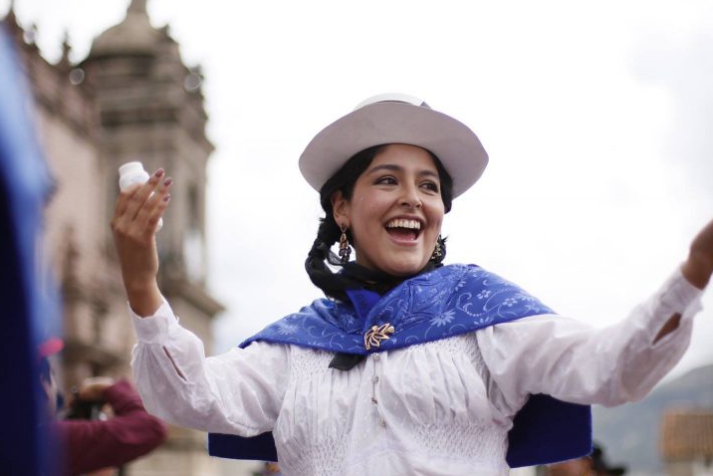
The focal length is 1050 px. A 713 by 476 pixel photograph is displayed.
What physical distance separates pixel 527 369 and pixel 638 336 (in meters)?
0.40

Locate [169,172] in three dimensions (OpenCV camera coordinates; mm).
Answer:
(-4395, -1535, 24866)

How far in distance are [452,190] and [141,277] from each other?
1199 millimetres

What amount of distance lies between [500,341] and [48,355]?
1488 millimetres

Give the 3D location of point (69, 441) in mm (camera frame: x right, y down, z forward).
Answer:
(-1171, 831, 4300)

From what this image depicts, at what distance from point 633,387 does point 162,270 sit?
77.2 feet

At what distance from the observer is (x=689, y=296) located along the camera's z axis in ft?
6.79

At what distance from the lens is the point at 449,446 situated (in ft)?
8.29

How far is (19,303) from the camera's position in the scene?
0.96 metres

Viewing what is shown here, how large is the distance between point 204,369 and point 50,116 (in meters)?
20.8

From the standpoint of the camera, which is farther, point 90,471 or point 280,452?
point 90,471

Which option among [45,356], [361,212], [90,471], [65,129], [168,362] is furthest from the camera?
[65,129]

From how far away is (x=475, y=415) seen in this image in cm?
255

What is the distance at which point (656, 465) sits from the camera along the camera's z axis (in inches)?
1931

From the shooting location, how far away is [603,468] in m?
7.68

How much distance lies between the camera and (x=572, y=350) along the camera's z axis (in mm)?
2395

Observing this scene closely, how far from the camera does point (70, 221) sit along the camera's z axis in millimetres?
22062

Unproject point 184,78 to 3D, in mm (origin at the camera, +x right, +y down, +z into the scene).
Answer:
(-4414, -4108, 27174)

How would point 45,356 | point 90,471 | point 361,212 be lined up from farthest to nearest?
point 90,471 → point 361,212 → point 45,356

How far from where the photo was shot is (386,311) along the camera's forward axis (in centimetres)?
274

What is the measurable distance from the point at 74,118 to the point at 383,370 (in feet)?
70.7

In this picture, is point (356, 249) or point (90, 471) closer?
point (356, 249)

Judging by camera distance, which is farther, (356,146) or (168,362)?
(356,146)
